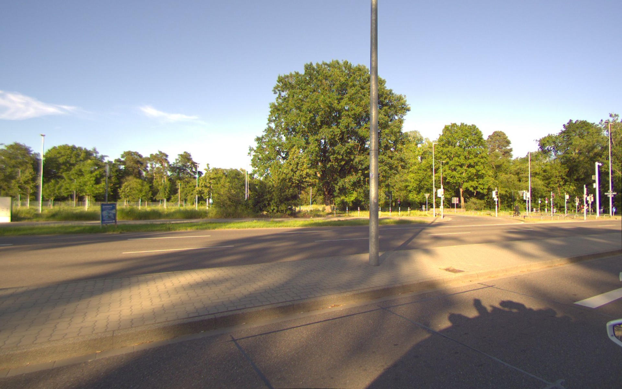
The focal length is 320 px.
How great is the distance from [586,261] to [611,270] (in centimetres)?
101

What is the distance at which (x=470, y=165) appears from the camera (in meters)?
74.3

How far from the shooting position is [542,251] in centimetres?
835

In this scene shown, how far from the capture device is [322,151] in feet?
154

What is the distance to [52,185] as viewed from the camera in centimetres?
7142

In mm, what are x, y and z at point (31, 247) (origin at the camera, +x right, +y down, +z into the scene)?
(-7647, 1310, 8662)

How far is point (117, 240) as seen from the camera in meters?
10.3

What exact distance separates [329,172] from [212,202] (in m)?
20.7

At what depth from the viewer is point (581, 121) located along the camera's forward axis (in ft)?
253

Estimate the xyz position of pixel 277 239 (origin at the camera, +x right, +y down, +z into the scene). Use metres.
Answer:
(-1.22, 1.40, 10.79)

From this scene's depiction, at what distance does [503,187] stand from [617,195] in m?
20.6

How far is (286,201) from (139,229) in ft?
48.5

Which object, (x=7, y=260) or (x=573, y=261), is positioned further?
(x=573, y=261)

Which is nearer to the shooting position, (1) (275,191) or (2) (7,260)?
(2) (7,260)

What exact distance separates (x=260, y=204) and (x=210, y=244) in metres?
18.1

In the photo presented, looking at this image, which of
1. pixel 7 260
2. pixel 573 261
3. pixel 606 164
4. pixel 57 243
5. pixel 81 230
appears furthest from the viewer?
pixel 606 164

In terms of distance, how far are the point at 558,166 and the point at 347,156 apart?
58229 millimetres

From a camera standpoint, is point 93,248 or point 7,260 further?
point 93,248

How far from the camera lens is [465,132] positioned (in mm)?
76165

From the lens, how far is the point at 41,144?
34886 mm

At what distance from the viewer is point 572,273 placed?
6487 mm

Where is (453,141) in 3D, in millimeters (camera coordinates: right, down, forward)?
(34352, -13101, 78499)

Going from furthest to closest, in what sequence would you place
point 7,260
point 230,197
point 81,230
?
1. point 230,197
2. point 81,230
3. point 7,260
